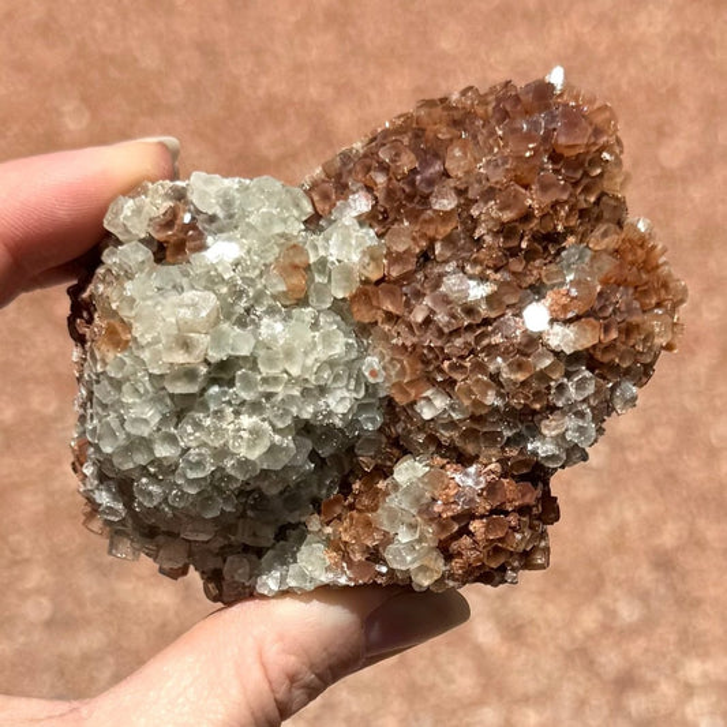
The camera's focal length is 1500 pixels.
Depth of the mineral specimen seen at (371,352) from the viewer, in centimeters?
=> 23.5 cm
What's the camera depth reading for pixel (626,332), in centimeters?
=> 22.9 cm
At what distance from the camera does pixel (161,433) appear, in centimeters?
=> 23.0 cm
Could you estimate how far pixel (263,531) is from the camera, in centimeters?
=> 24.6 cm
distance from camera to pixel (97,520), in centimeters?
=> 25.7 cm
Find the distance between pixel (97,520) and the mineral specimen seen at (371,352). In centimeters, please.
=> 5.9 cm
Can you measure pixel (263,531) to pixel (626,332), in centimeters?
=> 6.7 cm
